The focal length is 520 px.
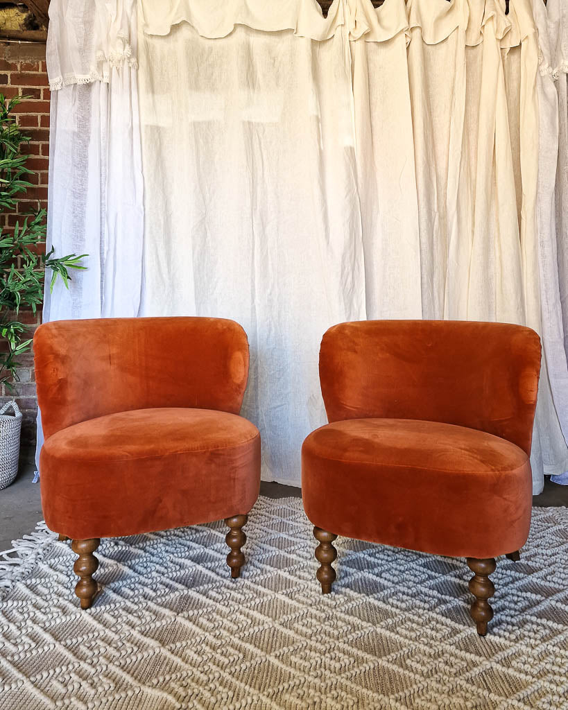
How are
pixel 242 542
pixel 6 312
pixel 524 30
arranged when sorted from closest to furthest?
1. pixel 242 542
2. pixel 524 30
3. pixel 6 312

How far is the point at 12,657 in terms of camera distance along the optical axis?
1265 mm

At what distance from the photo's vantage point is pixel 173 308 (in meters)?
2.64

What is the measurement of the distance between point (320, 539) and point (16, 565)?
40.5 inches

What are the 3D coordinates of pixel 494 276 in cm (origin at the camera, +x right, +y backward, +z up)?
(104, -257, 39)

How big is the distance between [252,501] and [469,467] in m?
0.69

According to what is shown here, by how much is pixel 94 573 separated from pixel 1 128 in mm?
2190

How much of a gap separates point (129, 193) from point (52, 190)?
1.28 feet

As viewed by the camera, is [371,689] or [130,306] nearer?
[371,689]

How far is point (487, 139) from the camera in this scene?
2.50 m

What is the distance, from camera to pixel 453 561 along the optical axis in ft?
5.79

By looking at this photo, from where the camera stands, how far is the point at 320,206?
2.54 metres

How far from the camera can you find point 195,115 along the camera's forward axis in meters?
2.57

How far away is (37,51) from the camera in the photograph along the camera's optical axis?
284 cm

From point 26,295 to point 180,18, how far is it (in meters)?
1.55

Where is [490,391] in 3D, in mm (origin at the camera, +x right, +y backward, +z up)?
(658, -1646, -116)

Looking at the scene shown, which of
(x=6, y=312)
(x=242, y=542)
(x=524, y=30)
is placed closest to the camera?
(x=242, y=542)

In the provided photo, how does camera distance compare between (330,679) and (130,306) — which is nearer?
(330,679)

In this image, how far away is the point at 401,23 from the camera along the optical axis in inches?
96.3

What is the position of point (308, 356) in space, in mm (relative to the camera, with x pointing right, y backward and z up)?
(122, -2605, -5)

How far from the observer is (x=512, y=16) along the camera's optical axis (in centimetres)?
247

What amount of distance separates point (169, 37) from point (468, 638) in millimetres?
2786

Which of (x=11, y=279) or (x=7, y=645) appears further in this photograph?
(x=11, y=279)
